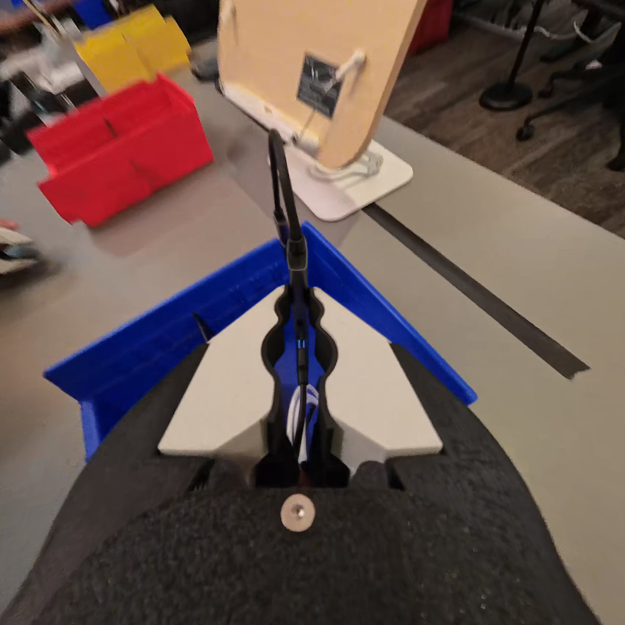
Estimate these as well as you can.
(1) Does the red bin at pixel <123, 152> appear closer to the camera than the surface at <311, 51> in this picture?
Solution: nope
(2) depth of the blue bin at pixel <170, 338>
Solution: approx. 28.6 cm
(3) Answer this for the image: the surface at <225, 157> closer to the camera than the white stand at pixel <352, 185>?
Solution: nope
(4) Compute the norm of the vector from the white stand at pixel <352, 185> to the blue bin at pixel <170, 338>.
Solution: approx. 34.8 cm
(5) How far does the surface at <217, 97> lie from the point of view of this shot?
Solution: approx. 70.1 cm
(6) In this picture, how far from the camera is the surface at <466, 137>?
Solution: approx. 151.4 cm
(7) Does the surface at <144, 93> sit beyond the 30 cm mark from the camera?
Solution: yep
(8) The surface at <569, 469> is how far from the camera?
Solution: approx. 23.6 cm
